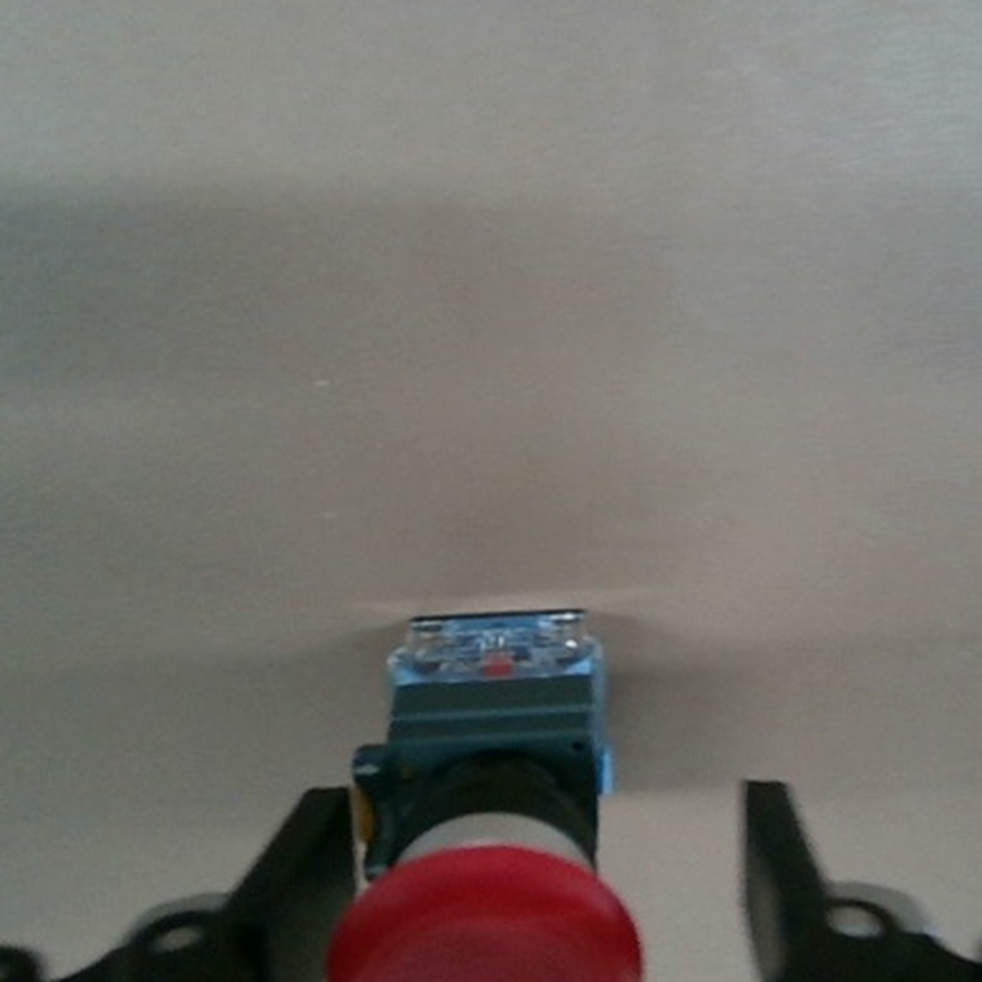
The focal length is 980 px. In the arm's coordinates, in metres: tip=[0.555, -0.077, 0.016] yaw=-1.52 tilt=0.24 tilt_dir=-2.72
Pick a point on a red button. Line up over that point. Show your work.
Red button: pixel (482, 915)
Spot straight below the gripper: (546, 736)
Offset right in the picture ≈ -0.009 m
Offset up in the picture ≈ 0.026 m, after correcting for the viewing angle (in raw pixels, the point is below the landing spot)
Picture right, in the arm's axes = (cos(yaw), sin(yaw)) = (cos(-1.52), sin(-1.52)) = (0.051, -0.999)
Picture up, in the arm's axes = (-sin(yaw), cos(yaw)) = (0.999, 0.051)
Move = offset right × picture right + offset up × picture up = -0.009 × (0.051, -0.999) + 0.026 × (0.999, 0.051) = (0.026, 0.010) m
Target = tip + move = (0.555, -0.077) + (0.026, 0.010) = (0.581, -0.067) m
Distance to move = √(0.026² + 0.010²) = 0.028 m
Already lined up (within 0.02 m)? 0.028 ≥ 0.02, so no
